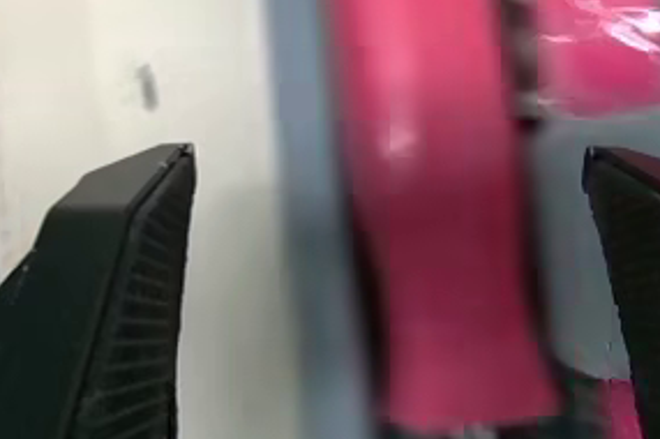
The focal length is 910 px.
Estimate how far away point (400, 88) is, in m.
0.12
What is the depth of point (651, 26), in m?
0.11
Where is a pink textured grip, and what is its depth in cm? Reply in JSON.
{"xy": [432, 146], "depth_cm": 11.2}
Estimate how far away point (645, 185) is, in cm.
9.7
